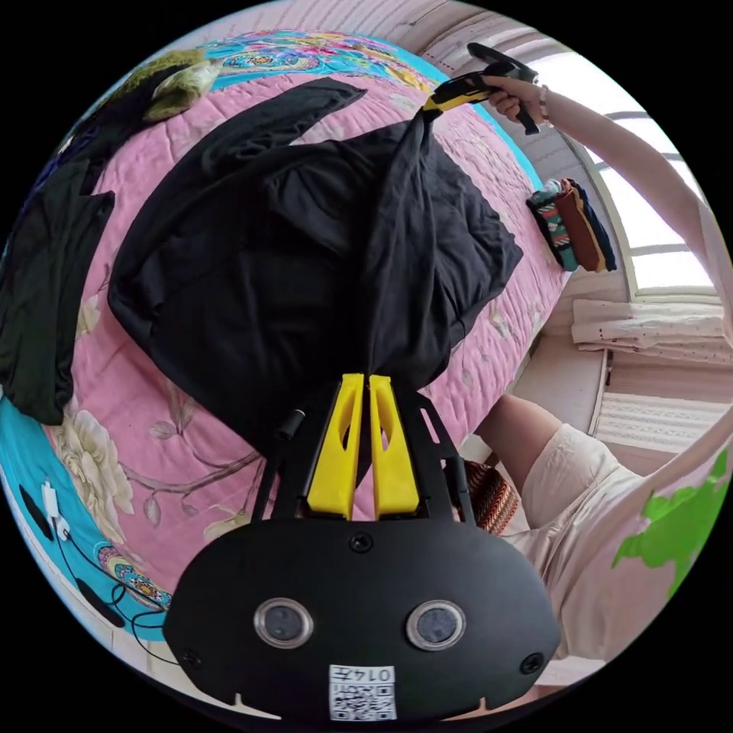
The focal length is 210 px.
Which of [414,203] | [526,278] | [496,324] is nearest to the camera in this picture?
[414,203]

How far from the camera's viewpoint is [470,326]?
30.4 centimetres

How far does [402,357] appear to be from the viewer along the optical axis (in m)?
0.23

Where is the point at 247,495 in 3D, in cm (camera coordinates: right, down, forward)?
(-12.9, 13.1, 18.6)

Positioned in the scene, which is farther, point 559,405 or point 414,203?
point 559,405

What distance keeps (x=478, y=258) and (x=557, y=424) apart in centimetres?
39.5

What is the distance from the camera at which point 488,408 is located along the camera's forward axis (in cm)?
38.3

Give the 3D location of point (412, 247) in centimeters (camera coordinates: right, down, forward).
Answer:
(5.8, -16.5, 25.0)

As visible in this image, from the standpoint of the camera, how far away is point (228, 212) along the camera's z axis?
15.9cm

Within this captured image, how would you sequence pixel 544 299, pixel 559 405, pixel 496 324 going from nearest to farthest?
pixel 496 324, pixel 544 299, pixel 559 405

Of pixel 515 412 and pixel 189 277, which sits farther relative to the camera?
pixel 515 412

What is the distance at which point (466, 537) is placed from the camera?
4.5 centimetres

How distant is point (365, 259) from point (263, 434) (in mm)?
217

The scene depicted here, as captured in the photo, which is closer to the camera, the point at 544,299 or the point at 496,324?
the point at 496,324

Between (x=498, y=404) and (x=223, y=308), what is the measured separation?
0.57 meters

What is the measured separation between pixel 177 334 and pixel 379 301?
0.21 meters

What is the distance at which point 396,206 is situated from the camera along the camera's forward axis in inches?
9.36

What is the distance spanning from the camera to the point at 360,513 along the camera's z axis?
25.8 centimetres

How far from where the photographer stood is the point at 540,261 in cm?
48.8

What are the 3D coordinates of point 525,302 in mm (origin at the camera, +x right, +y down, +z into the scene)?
(387, -174, 428)

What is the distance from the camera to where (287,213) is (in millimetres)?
176

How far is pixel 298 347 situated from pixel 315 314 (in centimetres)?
3.8

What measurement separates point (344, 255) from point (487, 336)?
0.958 ft
